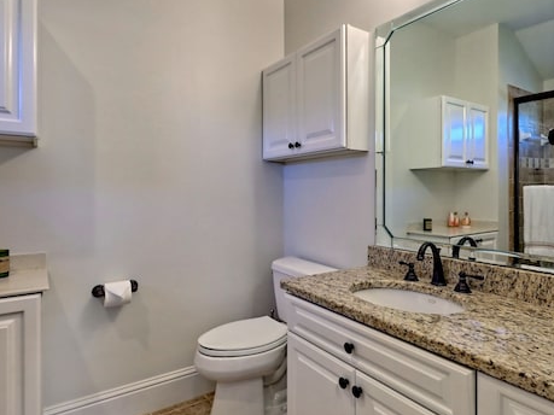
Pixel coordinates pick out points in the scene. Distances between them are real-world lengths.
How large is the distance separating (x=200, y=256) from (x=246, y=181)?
555 millimetres

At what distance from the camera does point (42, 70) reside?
170cm

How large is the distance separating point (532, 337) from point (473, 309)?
229mm

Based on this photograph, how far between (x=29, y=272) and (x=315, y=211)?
1.49 meters

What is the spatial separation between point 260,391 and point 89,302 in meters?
0.98

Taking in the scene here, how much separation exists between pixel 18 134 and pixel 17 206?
42cm

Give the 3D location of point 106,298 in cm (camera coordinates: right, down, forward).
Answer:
(-85, 45, 181)

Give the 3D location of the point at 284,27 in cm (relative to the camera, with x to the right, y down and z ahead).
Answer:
(5, -126, 242)

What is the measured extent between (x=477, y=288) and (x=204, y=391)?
65.2 inches

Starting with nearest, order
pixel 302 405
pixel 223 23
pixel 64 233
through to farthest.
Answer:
pixel 302 405, pixel 64 233, pixel 223 23

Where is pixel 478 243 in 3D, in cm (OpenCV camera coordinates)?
(83, 14, 143)

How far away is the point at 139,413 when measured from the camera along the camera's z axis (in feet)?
6.53

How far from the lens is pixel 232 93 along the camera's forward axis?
7.35 feet

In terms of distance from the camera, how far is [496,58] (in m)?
1.37

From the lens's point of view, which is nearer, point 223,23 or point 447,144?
point 447,144

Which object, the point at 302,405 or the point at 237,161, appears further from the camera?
the point at 237,161

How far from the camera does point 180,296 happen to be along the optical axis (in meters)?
2.11

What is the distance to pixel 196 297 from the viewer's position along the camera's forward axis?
7.11ft

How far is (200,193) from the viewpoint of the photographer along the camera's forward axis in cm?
216

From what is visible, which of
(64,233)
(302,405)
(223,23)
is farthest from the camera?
(223,23)

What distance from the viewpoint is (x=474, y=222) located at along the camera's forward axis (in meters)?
1.46

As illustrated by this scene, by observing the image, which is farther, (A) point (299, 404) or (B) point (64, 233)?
(B) point (64, 233)

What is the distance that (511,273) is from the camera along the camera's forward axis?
1.27m
